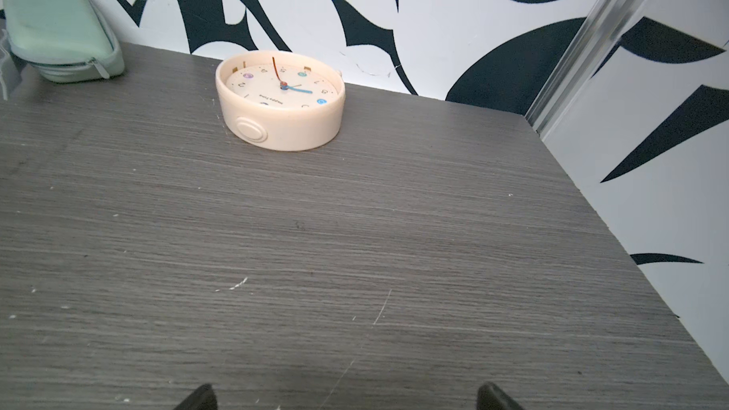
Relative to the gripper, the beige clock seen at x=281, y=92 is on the left.
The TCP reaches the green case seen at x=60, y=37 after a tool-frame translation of 10.3 inches left, 5.2 inches up and 9.3 inches forward.
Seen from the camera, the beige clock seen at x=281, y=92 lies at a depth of 9.8 inches.
